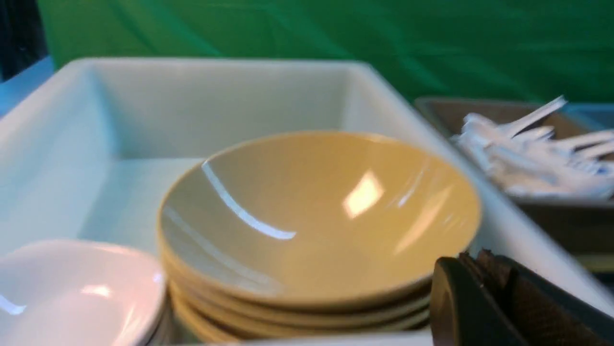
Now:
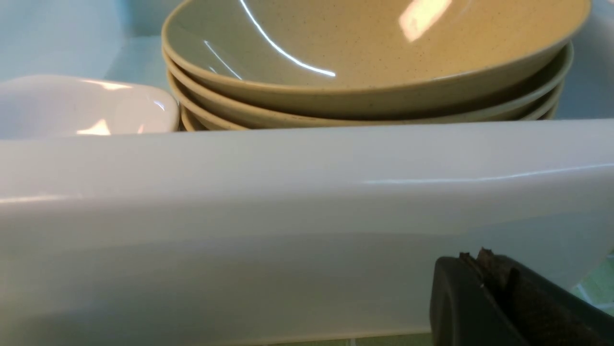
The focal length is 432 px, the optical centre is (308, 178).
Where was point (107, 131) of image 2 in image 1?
[104, 294]
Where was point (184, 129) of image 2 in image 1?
[172, 298]
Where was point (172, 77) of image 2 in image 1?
[166, 266]
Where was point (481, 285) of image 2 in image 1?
on the gripper
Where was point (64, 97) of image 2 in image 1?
[68, 262]
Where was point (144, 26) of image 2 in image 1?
[132, 149]
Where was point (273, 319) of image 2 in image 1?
out of view
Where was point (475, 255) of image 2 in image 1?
on the gripper
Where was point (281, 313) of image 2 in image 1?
out of view
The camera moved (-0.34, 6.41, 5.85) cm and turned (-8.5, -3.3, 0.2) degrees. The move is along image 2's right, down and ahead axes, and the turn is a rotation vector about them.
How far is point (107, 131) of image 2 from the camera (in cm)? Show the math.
Match in image 1: (104, 294)
Lens distortion: small
Corrected for the turn = (104, 294) rotated by (8.5, 3.3, -0.2) degrees = (139, 226)
Shift in y = 226 - 131 = 95 px
Pixels from centre = 226 - 178 = 48 px
Depth = (focal length × move down - pixels from centre × move ahead) / shift = (432 × 6.41 - 48 × 5.85) / 95 = (2769.12 - 280.8) / 95 = 2488.32 / 95 = 26.2 cm
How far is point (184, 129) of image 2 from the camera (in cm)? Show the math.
Match in image 1: (172, 298)
Lens distortion: small
Corrected for the turn = (172, 298) rotated by (8.5, 3.3, -0.2) degrees = (203, 230)
Shift in y = 230 - 129 = 101 px
Pixels from centre = 230 - 178 = 52 px
Depth = (focal length × move down - pixels from centre × move ahead) / shift = (432 × 6.41 - 52 × 5.85) / 101 = (2769.12 - 304.2) / 101 = 2464.92 / 101 = 24.4 cm
